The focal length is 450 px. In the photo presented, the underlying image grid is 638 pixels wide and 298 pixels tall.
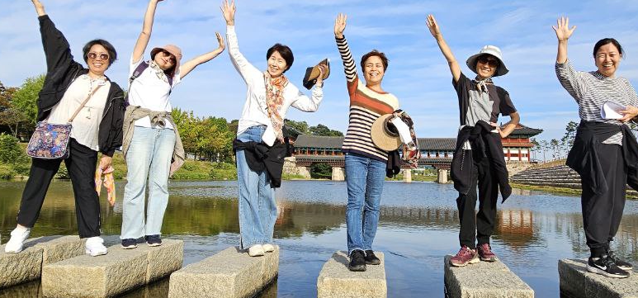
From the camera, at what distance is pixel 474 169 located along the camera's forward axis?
3.68m

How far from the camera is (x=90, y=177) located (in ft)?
13.0

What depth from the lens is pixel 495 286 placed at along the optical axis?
104 inches

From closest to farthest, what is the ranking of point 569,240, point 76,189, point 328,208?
point 76,189, point 569,240, point 328,208

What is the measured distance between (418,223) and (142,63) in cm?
636

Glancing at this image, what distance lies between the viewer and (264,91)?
411cm

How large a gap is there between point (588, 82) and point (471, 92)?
921 millimetres

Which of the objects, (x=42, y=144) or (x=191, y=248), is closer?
(x=42, y=144)

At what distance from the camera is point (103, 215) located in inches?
342

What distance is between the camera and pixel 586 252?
210 inches

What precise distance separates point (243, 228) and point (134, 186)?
103cm

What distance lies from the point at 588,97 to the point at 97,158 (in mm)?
4135

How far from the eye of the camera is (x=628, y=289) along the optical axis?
8.44 feet

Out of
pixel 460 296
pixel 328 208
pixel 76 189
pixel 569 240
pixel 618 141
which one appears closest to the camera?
pixel 460 296

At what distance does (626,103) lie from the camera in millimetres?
3438

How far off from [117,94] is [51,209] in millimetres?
6039

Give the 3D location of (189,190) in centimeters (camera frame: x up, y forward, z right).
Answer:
(-167, 1925, -538)

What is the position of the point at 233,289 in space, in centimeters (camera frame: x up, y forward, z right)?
(-85, 283, -51)

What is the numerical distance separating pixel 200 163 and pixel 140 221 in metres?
50.9

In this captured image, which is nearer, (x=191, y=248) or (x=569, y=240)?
(x=191, y=248)

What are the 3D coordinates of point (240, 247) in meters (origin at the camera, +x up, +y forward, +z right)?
(-0.85, 4.03, -0.67)

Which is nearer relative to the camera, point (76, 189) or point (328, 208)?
point (76, 189)

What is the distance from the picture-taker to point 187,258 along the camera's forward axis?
4.69 metres
